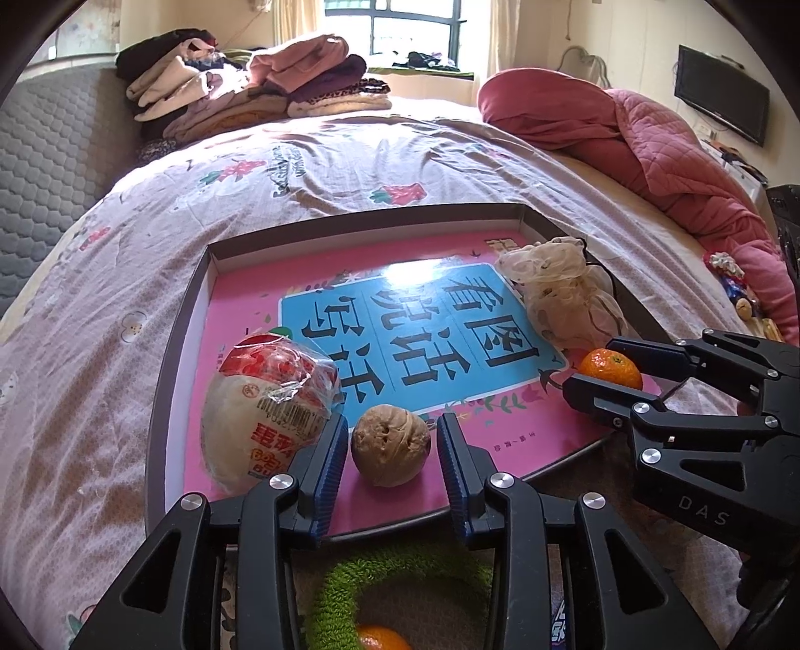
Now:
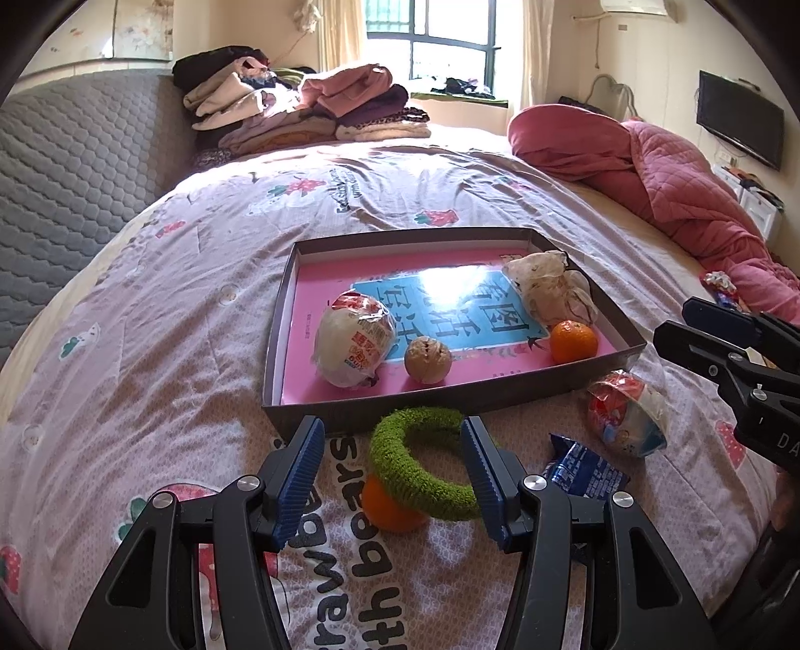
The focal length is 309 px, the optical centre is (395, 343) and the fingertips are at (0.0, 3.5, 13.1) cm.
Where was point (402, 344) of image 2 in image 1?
[350, 402]
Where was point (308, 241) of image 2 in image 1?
[229, 240]
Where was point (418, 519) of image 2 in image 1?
out of view
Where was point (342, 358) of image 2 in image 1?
[244, 468]
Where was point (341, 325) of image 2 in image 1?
[231, 412]
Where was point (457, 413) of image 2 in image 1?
[445, 553]
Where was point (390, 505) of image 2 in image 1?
out of view
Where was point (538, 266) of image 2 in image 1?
[550, 262]
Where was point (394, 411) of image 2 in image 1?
[337, 568]
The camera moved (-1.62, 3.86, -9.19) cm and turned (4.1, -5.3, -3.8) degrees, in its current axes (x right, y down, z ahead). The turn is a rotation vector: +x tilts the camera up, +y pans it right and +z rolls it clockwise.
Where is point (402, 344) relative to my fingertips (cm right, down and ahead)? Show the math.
Same point in image 1: (350, 402)
Lens distortion: small
Without the rotation = (350, 402) rotated by (-4.1, 5.3, 3.8) degrees = (374, 422)
Shift in y = 422 - 344 = 78 px
Pixels from centre = 422 - 343 = 79 px
Depth = (focal length * move down - pixels from centre * move ahead) / shift = (309 * 3.86 - 79 * (-9.19)) / 78 = (1192.74 - (-726.01)) / 78 = 1918.75 / 78 = 24.6 cm
Right of the camera = (x - centre x) * depth / focal length = (402 - 395) * 24.6 / 309 = 0.6 cm
Down from the camera = (y - centre y) * depth / focal length = (344 - 343) * 24.6 / 309 = 0.1 cm
From the fingertips = (right, down, depth) - fingertips = (0.6, 0.1, 24.6) - (0.0, 3.5, 13.1) = (0.6, -3.4, 11.5) cm
Between the fingers? no
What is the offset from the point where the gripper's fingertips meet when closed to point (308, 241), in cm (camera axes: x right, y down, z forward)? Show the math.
Same point in image 1: (229, 240)
Lens distortion: too large to triangulate
Depth by eye ~ 32.7 cm
Right of the camera ~ -9.8 cm
Down from the camera ~ -11.5 cm
From the fingertips = (right, down, depth) - fingertips = (-9.8, -11.5, 32.7) - (0.0, 3.5, 13.1) = (-9.8, -15.0, 19.6) cm
Between the fingers? no
